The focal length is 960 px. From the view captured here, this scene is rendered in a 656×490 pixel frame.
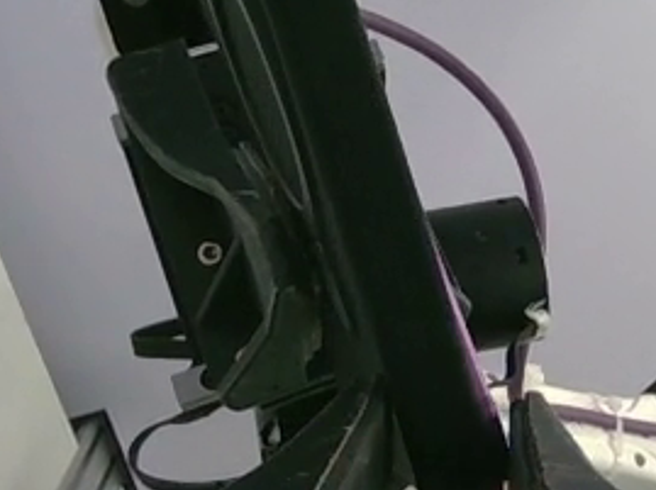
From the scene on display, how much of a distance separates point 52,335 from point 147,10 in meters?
0.565

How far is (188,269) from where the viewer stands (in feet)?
0.898

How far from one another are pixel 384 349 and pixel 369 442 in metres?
0.017

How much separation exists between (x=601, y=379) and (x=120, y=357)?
0.425 metres

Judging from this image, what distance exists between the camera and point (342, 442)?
0.384 ft

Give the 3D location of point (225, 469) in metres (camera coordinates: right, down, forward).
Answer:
(-0.089, 0.200, 0.869)

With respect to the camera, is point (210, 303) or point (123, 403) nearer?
point (210, 303)

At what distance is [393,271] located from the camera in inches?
5.44

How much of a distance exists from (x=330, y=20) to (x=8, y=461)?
0.592 m

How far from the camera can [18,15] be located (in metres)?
0.768

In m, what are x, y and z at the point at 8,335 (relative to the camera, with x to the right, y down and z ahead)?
(-0.226, 0.066, 0.728)

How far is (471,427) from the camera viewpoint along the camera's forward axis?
141 millimetres

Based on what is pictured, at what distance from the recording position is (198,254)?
0.273 metres

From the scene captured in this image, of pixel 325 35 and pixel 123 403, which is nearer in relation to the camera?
pixel 325 35

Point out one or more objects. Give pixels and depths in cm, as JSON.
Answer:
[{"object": "case", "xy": [291, 67], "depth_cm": 13.8}]

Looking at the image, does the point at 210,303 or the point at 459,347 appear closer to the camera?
the point at 459,347

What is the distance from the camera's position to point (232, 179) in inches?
9.12

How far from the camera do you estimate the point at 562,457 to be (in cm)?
10.9
